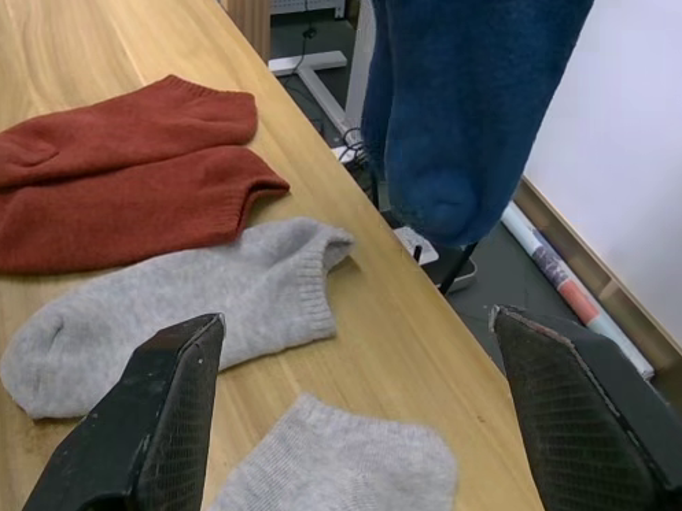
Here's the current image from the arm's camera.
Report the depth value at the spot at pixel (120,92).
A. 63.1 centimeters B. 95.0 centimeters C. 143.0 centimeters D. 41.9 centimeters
D

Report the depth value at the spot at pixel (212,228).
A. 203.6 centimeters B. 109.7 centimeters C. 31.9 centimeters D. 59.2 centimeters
C

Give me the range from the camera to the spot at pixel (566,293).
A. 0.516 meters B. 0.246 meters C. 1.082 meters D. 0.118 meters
C

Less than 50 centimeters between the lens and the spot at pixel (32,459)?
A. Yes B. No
A

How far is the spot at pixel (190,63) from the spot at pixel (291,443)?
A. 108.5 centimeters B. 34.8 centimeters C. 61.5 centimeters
B

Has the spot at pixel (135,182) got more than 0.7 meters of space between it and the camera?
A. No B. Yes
A

